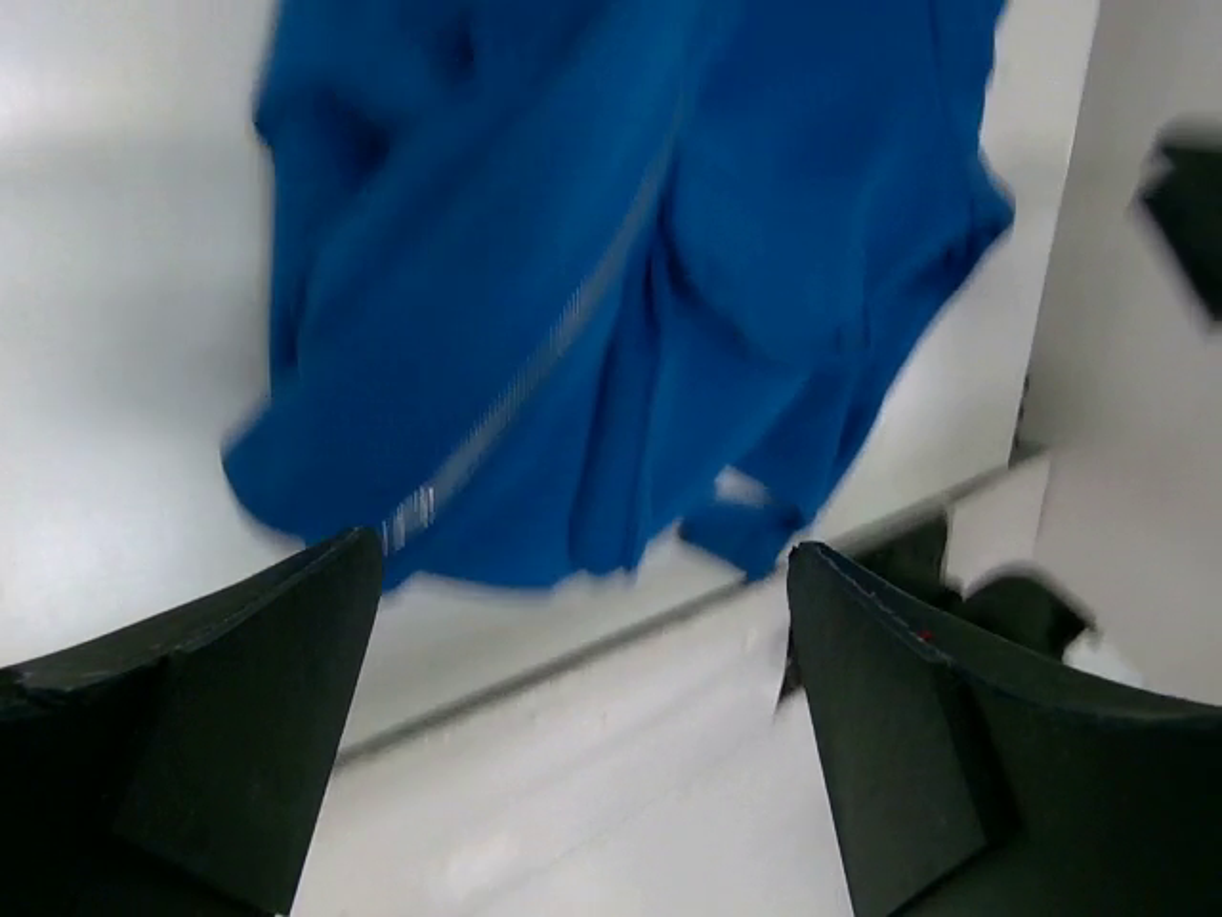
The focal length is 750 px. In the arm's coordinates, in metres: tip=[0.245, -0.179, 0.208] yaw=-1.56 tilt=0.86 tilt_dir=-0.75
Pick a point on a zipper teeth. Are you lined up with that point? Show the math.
Zipper teeth: pixel (417, 511)
Spot straight below the gripper: (373, 435)
Offset right in the picture ~ 0.012 m
Offset up in the picture ~ -0.027 m
Picture right, in the arm's axes = (cos(yaw), sin(yaw)) = (cos(-1.56), sin(-1.56)) = (0.011, -1.000)
Picture up, in the arm's axes = (-sin(yaw), cos(yaw)) = (1.000, 0.011)
Move = offset right * picture right + offset up * picture up = 0.012 * (0.011, -1.000) + (-0.027) * (1.000, 0.011) = (-0.027, -0.012) m
Goal = tip + move = (0.245, -0.179) + (-0.027, -0.012) = (0.218, -0.191) m
Distance to move = sqrt((-0.027)**2 + (-0.012)**2) = 0.030 m
Lined up (within 0.02 m)? 0.030 >= 0.02, so no
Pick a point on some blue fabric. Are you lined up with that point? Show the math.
Blue fabric: pixel (770, 163)
Spot straight below the gripper: (373, 435)
Offset right in the picture ~ 0.207 m
Offset up in the picture ~ 0.092 m
Picture right, in the arm's axes = (cos(yaw), sin(yaw)) = (cos(-1.56), sin(-1.56)) = (0.011, -1.000)
Picture up, in the arm's axes = (-sin(yaw), cos(yaw)) = (1.000, 0.011)
Move = offset right * picture right + offset up * picture up = 0.207 * (0.011, -1.000) + 0.092 * (1.000, 0.011) = (0.094, -0.206) m
Goal = tip + move = (0.245, -0.179) + (0.094, -0.206) = (0.339, -0.385) m
Distance to move = sqrt(0.094**2 + (-0.206)**2) = 0.226 m
Lined up (within 0.02 m)? 0.226 >= 0.02, so no
